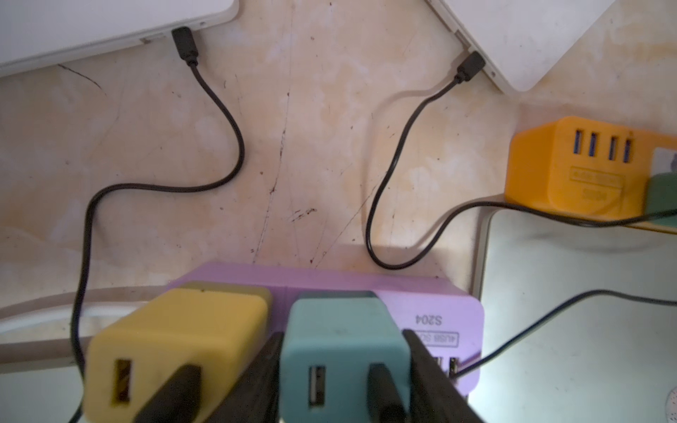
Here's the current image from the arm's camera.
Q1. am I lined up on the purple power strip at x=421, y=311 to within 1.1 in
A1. Nope.

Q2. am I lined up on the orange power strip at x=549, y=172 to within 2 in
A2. Nope.

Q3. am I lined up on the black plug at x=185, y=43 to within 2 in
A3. Nope.

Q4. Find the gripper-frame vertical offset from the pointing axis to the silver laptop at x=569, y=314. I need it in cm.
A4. Down by 3.5 cm.

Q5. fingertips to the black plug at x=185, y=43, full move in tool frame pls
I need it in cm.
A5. Left by 8.2 cm, up by 10.5 cm and forward by 8.6 cm.

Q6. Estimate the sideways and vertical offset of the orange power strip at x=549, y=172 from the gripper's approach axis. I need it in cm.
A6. Right by 11.4 cm and up by 4.6 cm.

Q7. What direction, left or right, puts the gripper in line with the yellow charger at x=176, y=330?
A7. Left.

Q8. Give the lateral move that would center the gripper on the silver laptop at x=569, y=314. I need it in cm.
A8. Right by 14.4 cm.

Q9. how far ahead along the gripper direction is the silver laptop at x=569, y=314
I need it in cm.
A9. 4.3 cm.

